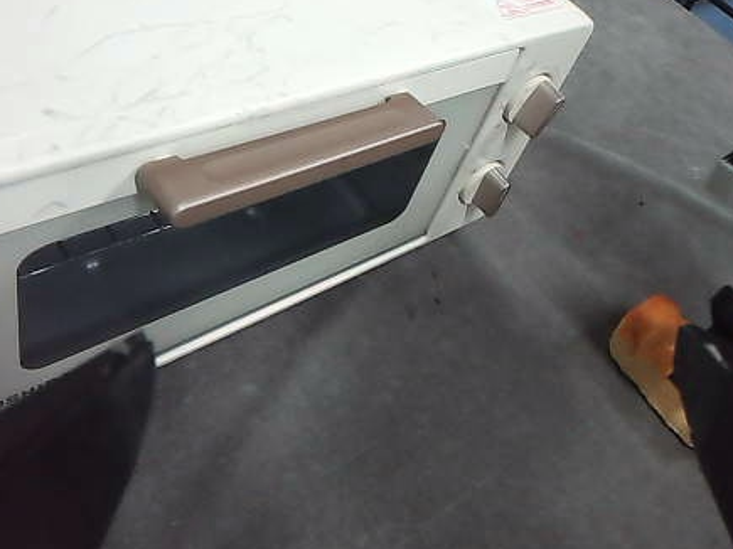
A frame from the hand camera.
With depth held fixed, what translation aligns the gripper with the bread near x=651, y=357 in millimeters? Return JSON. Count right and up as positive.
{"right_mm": 156, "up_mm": -229}

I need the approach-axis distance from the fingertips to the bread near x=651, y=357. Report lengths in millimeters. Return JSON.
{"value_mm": 333}

